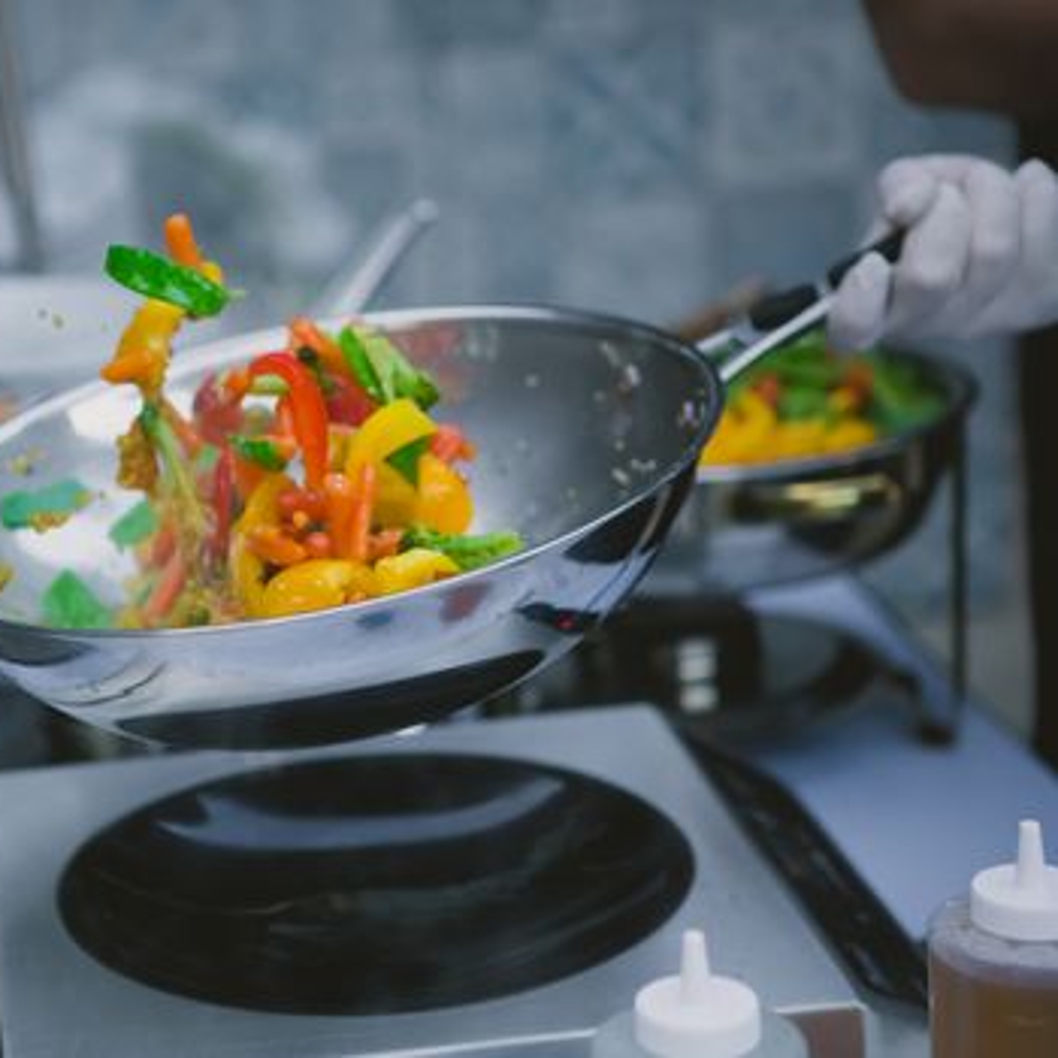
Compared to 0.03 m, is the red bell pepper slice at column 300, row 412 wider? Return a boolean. false
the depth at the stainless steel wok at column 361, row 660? 1.36 m
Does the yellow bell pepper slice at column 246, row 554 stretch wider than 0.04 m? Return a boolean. false
